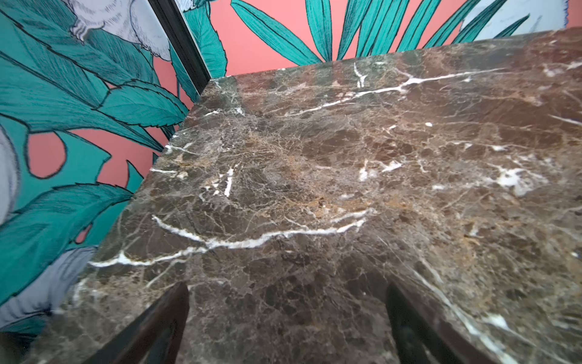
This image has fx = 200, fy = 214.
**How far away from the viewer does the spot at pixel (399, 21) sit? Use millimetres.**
333mm

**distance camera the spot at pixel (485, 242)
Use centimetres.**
15.0cm

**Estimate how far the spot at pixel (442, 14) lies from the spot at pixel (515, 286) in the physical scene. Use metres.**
0.369m

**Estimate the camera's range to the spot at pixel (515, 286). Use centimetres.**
13.2cm

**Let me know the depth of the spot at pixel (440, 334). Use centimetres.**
6.3cm

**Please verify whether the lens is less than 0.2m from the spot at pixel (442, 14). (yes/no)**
no

